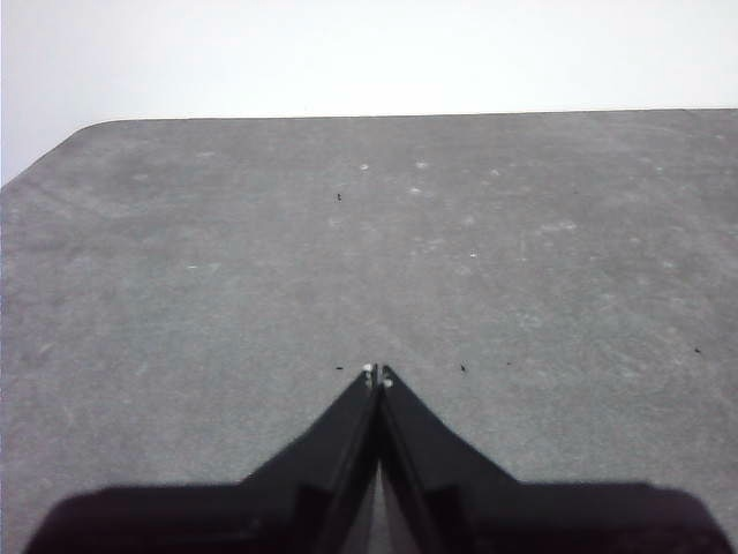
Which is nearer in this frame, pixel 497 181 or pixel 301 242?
pixel 301 242

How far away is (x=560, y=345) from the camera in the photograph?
0.326 m

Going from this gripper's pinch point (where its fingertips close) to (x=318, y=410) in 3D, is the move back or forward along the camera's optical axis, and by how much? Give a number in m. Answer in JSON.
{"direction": "forward", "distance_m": 0.149}

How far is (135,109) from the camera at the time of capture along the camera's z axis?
0.718 m

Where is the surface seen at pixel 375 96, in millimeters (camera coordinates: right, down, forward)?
(-3, -254, 735)

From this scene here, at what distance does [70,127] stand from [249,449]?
65.4cm

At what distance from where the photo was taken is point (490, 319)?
349mm

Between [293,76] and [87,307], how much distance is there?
0.468 metres

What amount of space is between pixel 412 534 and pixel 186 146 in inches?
24.94

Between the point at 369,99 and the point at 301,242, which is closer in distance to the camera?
the point at 301,242

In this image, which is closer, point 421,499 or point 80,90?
point 421,499

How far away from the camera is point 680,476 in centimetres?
24.7

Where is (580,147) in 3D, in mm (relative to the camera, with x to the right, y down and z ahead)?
(246, -158, 636)

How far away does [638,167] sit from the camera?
1.906 ft

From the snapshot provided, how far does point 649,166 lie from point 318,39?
1.431ft

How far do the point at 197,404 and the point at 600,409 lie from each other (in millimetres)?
217

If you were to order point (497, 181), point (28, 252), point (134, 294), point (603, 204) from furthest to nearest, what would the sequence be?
point (497, 181) → point (603, 204) → point (28, 252) → point (134, 294)

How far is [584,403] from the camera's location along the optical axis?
28.6cm

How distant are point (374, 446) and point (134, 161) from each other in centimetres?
57.6

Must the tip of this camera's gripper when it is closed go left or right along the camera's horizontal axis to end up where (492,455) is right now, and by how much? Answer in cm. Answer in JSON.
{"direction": "right", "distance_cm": 5.7}

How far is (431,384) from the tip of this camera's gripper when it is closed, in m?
0.171

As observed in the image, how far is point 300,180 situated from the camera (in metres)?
0.548

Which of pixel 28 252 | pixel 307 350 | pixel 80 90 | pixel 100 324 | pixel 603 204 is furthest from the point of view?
pixel 80 90

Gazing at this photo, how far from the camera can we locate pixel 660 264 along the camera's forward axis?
408mm

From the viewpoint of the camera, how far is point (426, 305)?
362 mm

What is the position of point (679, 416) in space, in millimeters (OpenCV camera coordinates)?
(160, 73, 278)

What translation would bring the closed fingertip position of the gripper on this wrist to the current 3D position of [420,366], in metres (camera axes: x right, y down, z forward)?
(0.025, 0.026, 0.177)
